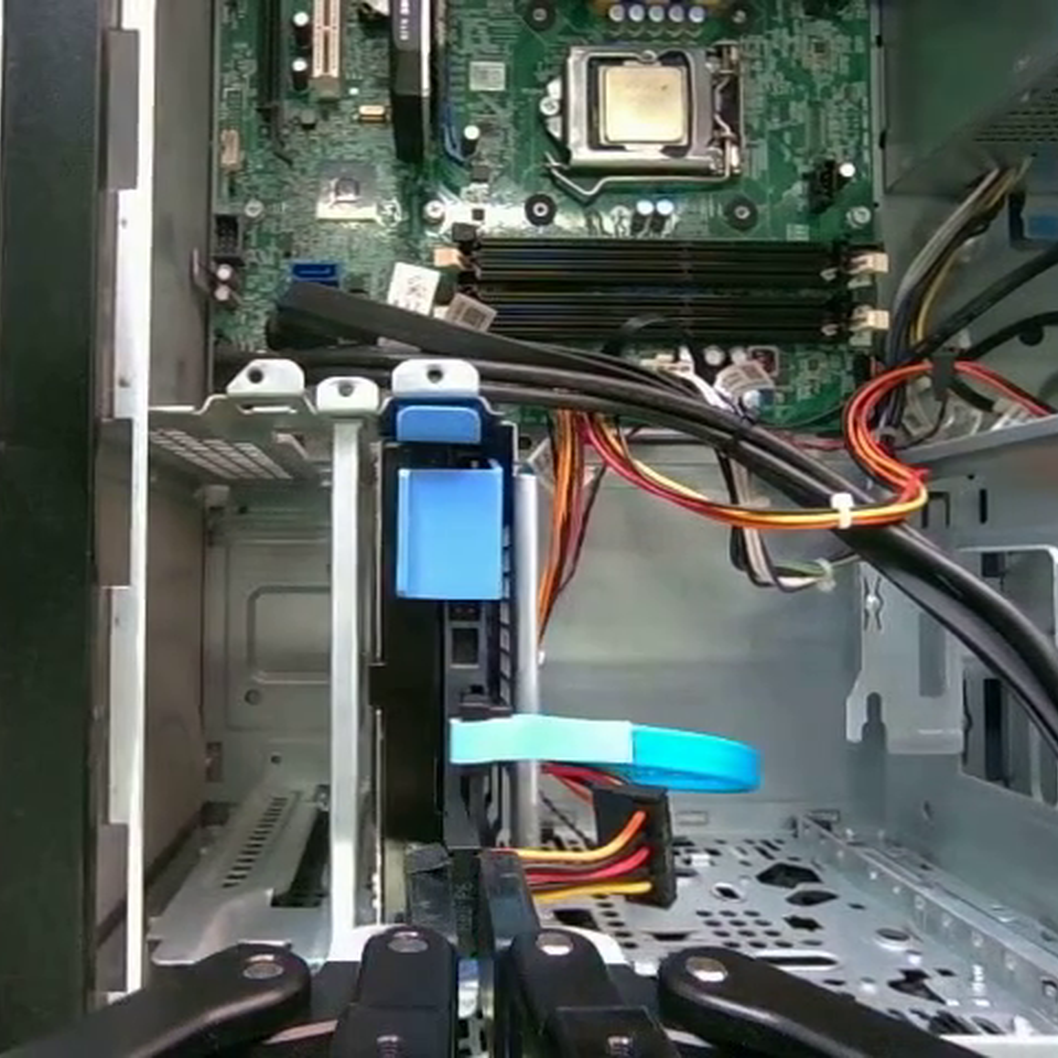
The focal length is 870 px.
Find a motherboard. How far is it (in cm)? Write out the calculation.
Location: (580, 166)
Endpoints: (217, 213), (873, 213)
Apparent span = 873 - 217 = 656 px
Physical span ~ 24.1 cm
Distance = focal length * physical span / apparent span = 870 * 24.1 / 656 = 32.0 cm
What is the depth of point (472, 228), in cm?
30.1
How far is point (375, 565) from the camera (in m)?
0.181
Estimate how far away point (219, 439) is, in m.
0.221
